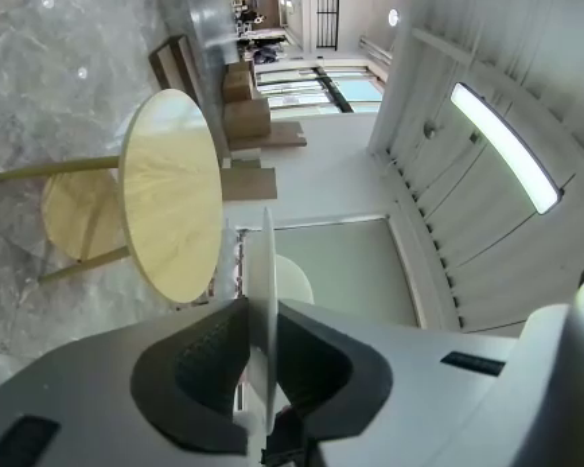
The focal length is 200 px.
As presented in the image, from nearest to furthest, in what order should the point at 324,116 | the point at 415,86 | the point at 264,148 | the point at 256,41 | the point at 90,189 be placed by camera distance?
1. the point at 90,189
2. the point at 415,86
3. the point at 264,148
4. the point at 324,116
5. the point at 256,41

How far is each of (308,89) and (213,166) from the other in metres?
5.516

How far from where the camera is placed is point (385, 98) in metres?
2.349

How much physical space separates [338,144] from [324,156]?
0.404m

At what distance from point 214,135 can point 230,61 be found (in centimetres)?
244.0

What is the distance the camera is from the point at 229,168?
9.408 feet

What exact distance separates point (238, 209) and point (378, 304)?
7.044ft

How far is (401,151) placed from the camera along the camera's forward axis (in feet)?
8.943

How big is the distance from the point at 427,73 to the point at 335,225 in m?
2.205

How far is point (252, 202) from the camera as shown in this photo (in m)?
2.733

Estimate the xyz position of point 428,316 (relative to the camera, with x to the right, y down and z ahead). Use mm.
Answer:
(1592, 993, 2177)

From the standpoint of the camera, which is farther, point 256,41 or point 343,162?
point 256,41

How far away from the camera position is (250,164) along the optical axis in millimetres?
2986

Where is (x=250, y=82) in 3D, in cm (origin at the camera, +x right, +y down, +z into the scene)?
(-58.4, -238.1, 263.3)

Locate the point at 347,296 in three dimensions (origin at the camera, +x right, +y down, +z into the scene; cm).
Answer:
(66.8, 75.5, 242.9)

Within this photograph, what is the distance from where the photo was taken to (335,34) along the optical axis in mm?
5168

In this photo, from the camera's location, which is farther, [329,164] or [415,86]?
[329,164]

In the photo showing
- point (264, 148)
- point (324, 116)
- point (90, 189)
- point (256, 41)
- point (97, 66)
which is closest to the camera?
point (90, 189)

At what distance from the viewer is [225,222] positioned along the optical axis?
259.0cm

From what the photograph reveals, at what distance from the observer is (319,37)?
5.205 metres

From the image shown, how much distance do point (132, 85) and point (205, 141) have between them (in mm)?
1110

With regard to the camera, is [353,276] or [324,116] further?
[324,116]

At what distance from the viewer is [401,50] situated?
1.675 metres
